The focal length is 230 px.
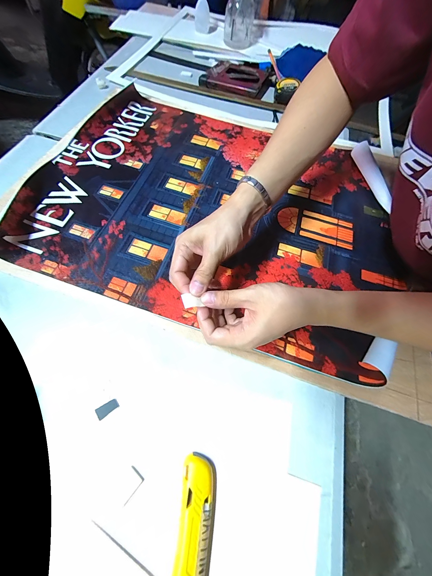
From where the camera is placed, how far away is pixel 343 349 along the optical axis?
1.106ft

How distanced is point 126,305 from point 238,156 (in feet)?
1.281

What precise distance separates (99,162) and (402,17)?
460mm

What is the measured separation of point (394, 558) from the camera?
85.5 cm

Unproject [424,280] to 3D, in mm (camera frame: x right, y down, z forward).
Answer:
(347, -17, 393)

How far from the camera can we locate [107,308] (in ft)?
1.068

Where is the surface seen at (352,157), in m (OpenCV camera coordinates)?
(0.295, -0.289, 0.484)

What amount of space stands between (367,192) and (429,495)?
1.174m

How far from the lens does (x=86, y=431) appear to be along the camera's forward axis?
274 mm

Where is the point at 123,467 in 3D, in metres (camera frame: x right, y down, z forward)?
(-0.106, 0.200, 0.265)

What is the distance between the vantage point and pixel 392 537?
2.861ft

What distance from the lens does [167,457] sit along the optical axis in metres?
0.272

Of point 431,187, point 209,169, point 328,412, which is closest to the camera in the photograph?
point 431,187

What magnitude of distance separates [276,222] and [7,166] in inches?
21.36

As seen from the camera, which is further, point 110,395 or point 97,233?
point 97,233

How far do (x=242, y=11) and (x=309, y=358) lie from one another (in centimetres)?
95.2

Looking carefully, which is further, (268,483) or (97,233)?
(97,233)

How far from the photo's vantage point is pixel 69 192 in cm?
39.0

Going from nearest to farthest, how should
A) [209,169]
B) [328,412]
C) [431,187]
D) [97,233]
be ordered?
[431,187]
[328,412]
[97,233]
[209,169]

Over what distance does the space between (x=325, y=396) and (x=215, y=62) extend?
88.1 cm

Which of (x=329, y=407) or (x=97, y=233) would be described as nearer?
(x=329, y=407)

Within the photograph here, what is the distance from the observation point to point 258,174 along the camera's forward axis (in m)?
0.274

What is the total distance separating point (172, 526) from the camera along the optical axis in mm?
244
